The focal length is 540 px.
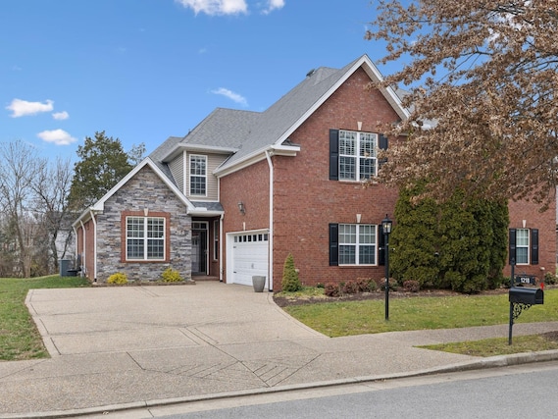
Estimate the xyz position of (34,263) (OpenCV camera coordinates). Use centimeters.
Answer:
(-1684, 372, 3748)

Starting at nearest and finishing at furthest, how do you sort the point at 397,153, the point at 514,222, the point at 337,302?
the point at 397,153
the point at 337,302
the point at 514,222

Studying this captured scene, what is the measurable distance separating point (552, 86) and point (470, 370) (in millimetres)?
5296

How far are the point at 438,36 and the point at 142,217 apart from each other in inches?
569

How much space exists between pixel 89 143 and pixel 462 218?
29070 millimetres

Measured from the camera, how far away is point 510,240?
22.4 meters

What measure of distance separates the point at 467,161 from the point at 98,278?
1588 cm

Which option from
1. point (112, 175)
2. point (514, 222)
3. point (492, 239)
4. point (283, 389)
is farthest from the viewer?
point (112, 175)

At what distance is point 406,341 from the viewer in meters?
10.2

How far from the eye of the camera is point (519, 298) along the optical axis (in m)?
9.59

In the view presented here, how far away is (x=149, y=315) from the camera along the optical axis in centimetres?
1341

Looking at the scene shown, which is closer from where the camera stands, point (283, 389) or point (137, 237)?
point (283, 389)

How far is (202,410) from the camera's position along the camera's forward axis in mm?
6361

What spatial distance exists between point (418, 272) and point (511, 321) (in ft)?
28.7

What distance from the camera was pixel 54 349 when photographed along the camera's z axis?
366 inches

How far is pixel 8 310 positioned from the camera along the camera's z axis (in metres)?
13.8

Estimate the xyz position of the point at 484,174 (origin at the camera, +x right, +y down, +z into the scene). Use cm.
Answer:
(434, -74, 1140)

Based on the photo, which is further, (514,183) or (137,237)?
(137,237)

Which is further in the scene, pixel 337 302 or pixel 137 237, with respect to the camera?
pixel 137 237

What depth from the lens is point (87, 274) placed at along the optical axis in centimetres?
2456

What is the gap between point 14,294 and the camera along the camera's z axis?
59.1 feet

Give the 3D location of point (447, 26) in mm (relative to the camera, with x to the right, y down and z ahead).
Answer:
(3566, -3877, 11431)

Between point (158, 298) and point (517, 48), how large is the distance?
12.0 m
